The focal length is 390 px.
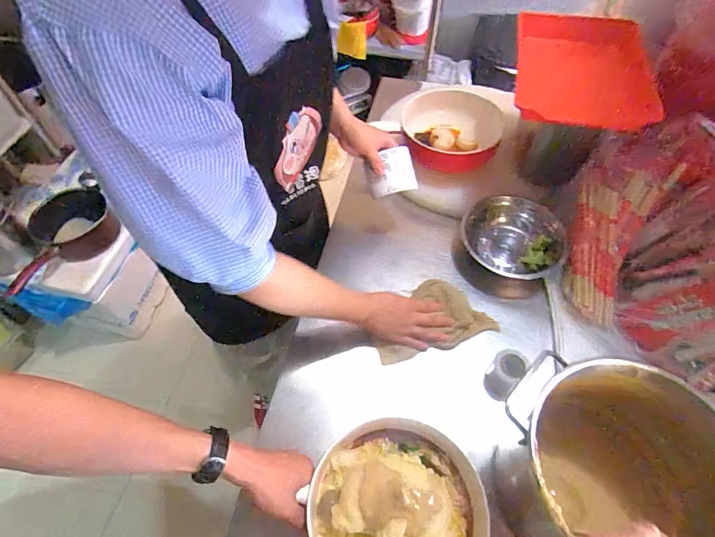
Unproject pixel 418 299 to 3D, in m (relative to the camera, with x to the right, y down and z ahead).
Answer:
(0.104, 0.052, 0.671)

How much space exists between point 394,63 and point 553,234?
4.582 feet

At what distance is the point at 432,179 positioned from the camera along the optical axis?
0.817 meters

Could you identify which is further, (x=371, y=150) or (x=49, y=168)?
(x=49, y=168)

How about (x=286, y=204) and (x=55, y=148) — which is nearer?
(x=286, y=204)

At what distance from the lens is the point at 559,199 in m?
0.725

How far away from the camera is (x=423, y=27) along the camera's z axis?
65.51 inches

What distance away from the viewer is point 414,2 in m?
1.619

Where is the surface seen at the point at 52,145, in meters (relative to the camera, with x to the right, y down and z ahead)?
(-1.265, -0.510, 1.637)

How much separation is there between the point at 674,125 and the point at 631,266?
0.752ft

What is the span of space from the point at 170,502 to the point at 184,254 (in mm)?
994

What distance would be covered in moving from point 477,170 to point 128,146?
2.070 ft

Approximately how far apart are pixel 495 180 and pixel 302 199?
38.1cm

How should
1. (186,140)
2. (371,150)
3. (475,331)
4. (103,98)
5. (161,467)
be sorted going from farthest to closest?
(371,150)
(475,331)
(161,467)
(186,140)
(103,98)

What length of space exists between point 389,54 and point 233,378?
5.044 ft

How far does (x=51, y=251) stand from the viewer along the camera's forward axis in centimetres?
132.0

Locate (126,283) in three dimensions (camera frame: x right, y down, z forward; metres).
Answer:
(-0.861, 0.056, 1.470)

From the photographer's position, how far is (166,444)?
1.325 ft

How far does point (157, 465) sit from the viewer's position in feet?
1.307

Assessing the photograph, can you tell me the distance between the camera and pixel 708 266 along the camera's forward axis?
525 mm

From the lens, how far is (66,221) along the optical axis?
1360 millimetres

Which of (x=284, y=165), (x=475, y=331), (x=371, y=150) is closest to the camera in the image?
(x=284, y=165)

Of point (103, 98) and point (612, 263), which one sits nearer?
point (103, 98)
